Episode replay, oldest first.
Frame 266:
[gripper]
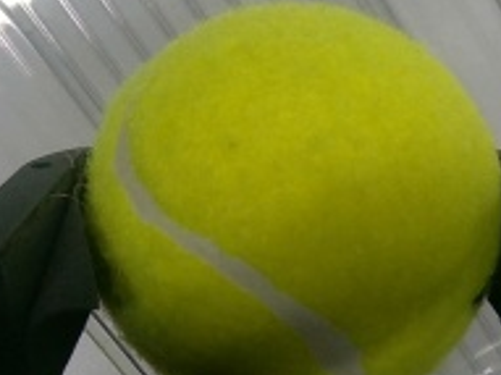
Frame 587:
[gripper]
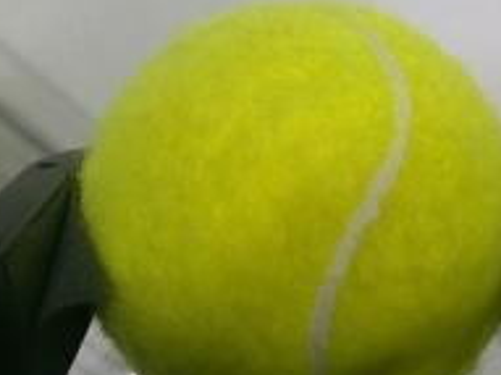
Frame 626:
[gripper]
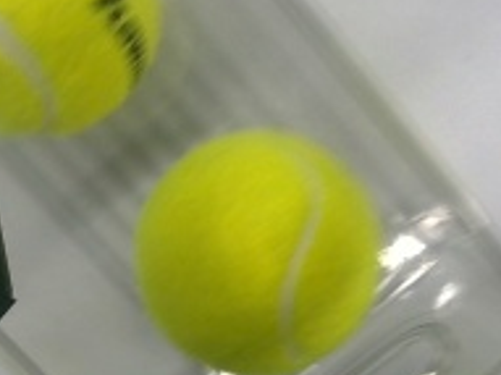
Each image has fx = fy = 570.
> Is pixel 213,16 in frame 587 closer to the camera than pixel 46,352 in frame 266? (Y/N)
N
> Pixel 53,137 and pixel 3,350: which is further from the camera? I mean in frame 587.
pixel 53,137
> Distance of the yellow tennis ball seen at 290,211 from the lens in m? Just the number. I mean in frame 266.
0.065
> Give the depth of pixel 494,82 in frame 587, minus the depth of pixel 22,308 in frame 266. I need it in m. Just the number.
0.140
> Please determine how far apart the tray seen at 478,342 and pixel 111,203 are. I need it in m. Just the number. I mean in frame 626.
0.141
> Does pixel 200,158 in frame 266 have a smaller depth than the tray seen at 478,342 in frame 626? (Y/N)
Y
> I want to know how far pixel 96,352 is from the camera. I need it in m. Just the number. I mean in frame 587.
0.223
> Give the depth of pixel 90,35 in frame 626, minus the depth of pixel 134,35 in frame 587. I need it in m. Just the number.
-0.078
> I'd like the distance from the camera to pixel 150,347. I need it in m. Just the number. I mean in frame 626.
0.204
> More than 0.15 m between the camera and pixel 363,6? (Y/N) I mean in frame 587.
Y
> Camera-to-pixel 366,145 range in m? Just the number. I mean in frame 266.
0.068
